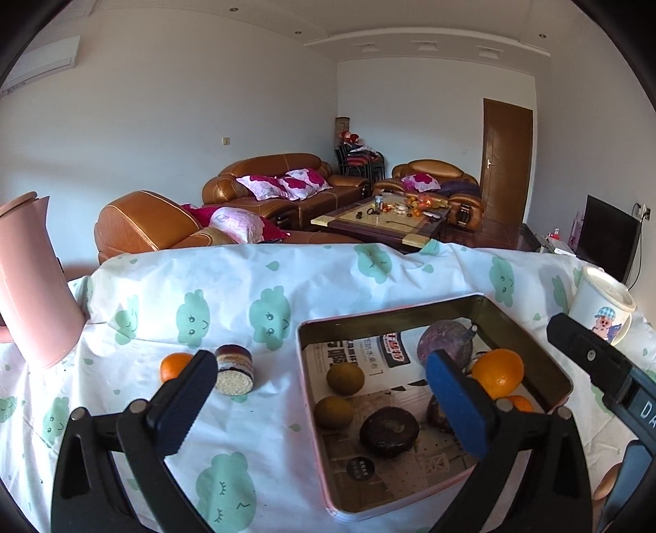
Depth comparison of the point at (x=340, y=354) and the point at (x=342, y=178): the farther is the point at (x=342, y=178).
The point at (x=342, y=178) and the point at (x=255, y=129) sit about 1.41 m from each other.
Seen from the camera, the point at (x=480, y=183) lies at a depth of 3.34 m.
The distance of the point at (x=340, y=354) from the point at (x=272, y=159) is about 3.04 m.
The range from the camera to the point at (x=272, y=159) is 2.76 m.
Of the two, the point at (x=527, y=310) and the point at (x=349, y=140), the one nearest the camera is the point at (x=527, y=310).
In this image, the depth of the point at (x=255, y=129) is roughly 2.64 m.
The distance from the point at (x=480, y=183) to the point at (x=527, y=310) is 4.24 m.
